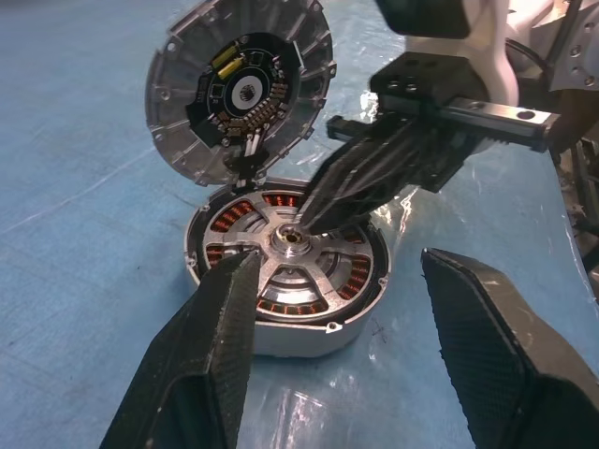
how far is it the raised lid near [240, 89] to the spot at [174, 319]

roughly 11.0 cm

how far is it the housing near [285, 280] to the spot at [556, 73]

roughly 20.1 cm

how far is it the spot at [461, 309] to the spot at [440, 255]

roughly 1.8 cm

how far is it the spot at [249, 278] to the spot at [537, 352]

roughly 6.3 cm

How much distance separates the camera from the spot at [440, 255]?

roughly 9.5 cm

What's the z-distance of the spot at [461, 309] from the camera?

roughly 8.1 cm

